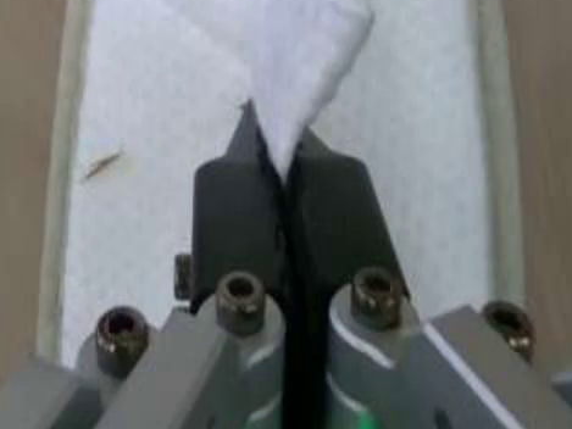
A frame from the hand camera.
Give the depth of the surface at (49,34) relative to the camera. ~29.5cm.
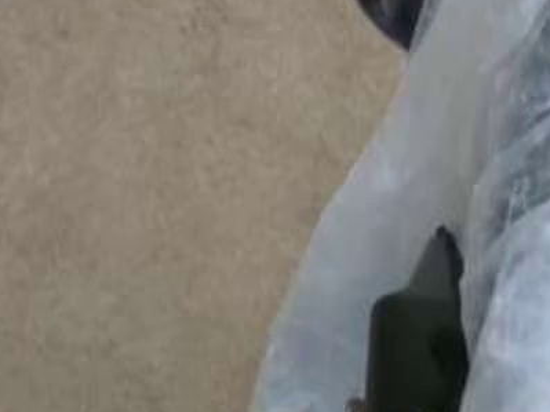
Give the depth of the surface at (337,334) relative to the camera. ~15.4cm.
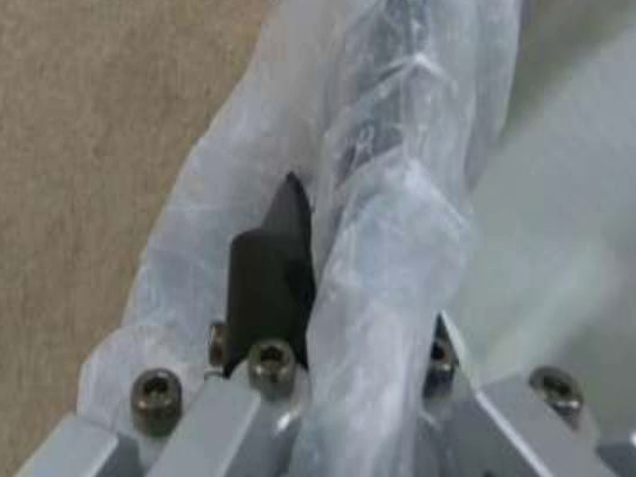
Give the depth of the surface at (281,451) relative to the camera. ~9.7cm.
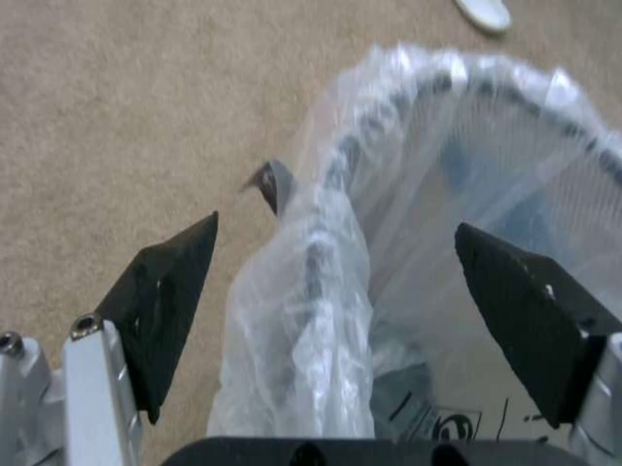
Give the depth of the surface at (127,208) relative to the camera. ~38.9cm.
